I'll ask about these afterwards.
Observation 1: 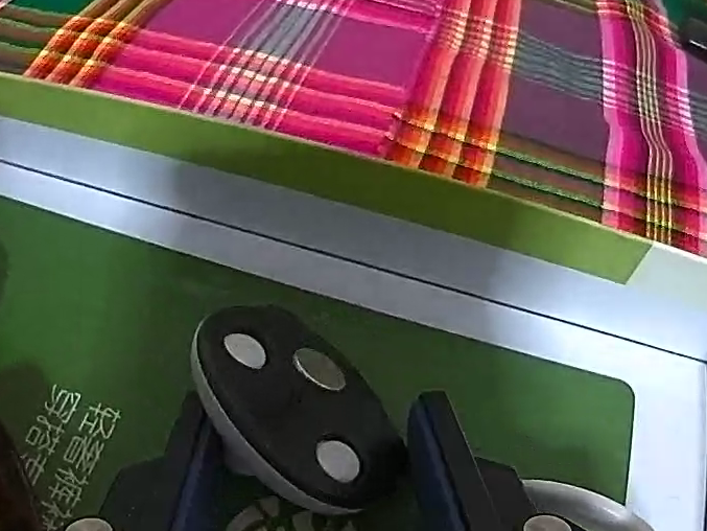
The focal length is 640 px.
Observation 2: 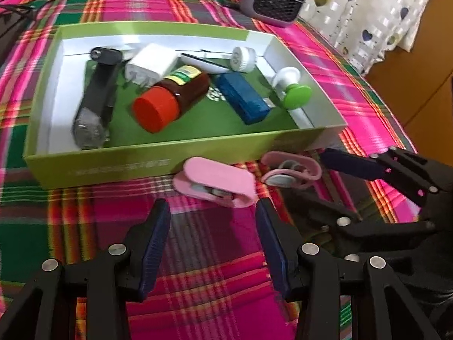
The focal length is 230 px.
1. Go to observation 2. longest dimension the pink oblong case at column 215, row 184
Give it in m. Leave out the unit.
0.049
